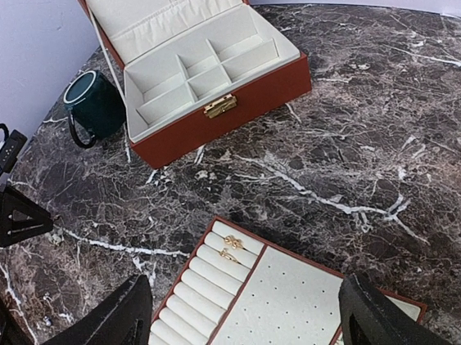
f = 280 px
Query: When the dark green cup at <92, 101> is moved to the wooden box at <160, 20>, is the motion up or down in the image?
Result: up
Query: From the gripper, is the dark green cup at <92, 101> toward the right or left edge of the image?
Result: left
Query: to avoid bumping into the wooden box at <160, 20>, should the gripper go left or right?
Result: right
